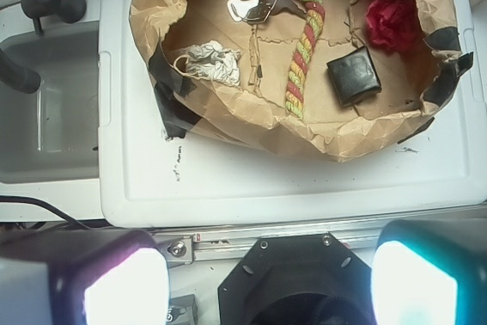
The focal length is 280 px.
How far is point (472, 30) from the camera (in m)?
0.28
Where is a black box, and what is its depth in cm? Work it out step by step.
Position in the image: (354, 75)
Edge pixels: (344, 56), (363, 98)
Apparent size = sqrt((363 - 344)^2 + (98 - 56)^2) = 46 px
Actual size: about 4.4 cm
Distance = focal length * actual size / apparent size = 280 * 4.4 / 46 = 26.8 cm
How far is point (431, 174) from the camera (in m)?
0.28
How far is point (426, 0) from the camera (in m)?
0.19
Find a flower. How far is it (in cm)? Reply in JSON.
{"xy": [392, 21], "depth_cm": 25.1}
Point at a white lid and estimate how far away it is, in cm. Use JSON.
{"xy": [283, 181], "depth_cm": 28.2}
